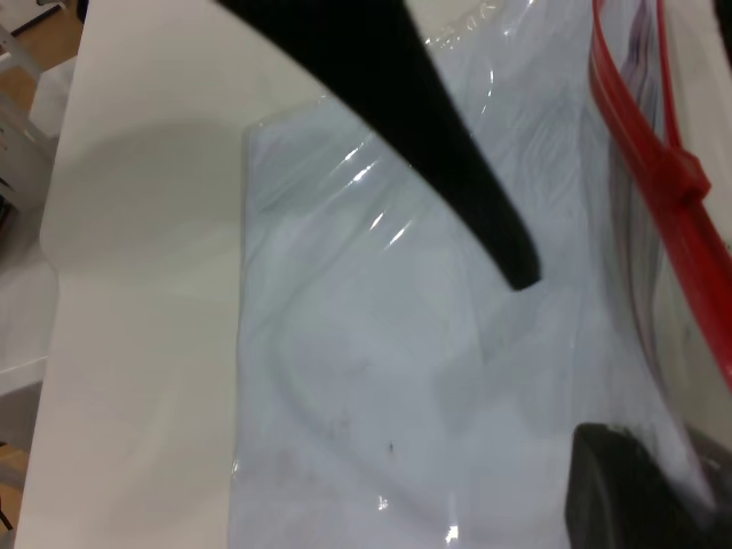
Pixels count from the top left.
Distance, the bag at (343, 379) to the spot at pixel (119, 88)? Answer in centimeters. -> Somewhere around 31.9 cm.
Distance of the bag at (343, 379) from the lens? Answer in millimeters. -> It's roughly 279 mm from the lens.
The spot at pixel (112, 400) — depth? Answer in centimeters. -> It's 32.8 cm away.
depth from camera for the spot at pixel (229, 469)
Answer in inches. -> I'd say 11.0 in.
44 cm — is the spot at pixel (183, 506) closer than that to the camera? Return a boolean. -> True
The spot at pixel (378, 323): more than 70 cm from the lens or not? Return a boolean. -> False
